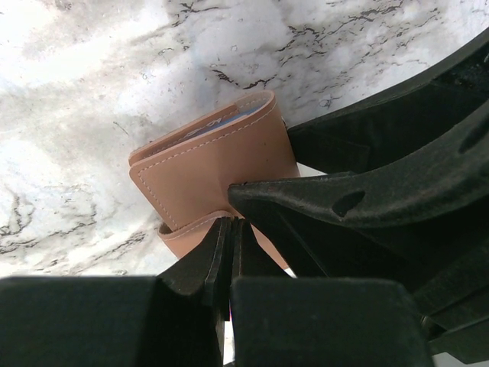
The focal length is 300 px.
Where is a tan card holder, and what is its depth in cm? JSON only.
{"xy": [184, 171], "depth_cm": 13.6}
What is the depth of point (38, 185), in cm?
13.7
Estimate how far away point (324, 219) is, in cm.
7.9
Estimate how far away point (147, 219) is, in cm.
16.4
